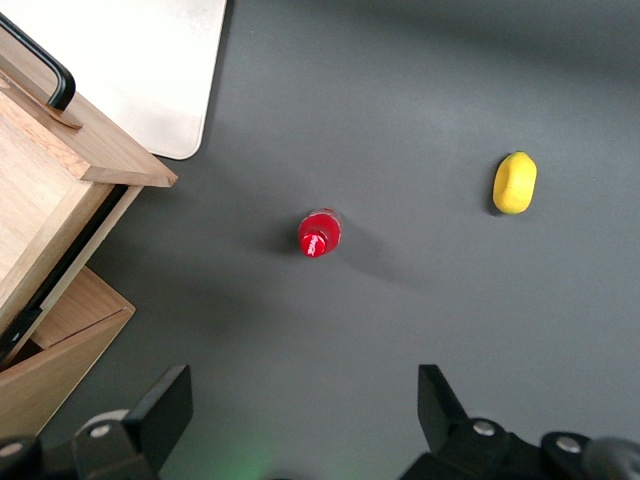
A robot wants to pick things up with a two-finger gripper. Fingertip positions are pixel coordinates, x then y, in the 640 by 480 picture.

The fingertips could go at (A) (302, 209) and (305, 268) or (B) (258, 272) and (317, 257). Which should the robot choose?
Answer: A

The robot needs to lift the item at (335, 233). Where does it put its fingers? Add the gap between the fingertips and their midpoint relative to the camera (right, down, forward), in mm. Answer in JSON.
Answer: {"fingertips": [[291, 232], [343, 240]], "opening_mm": 58, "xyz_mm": [-8, -4, 430]}

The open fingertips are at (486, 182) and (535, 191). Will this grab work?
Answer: Yes

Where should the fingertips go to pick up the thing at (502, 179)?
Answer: [[490, 171], [534, 196]]

